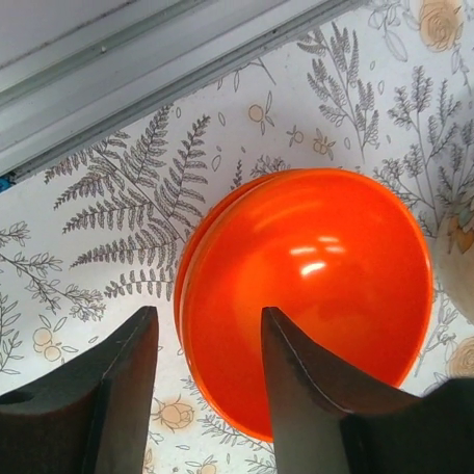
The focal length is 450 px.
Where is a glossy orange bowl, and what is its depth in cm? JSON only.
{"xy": [309, 248], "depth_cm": 20.0}
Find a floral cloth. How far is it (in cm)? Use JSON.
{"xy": [428, 88], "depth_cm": 26.2}
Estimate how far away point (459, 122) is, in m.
0.27
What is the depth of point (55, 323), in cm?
22.9
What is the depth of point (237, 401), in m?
0.18
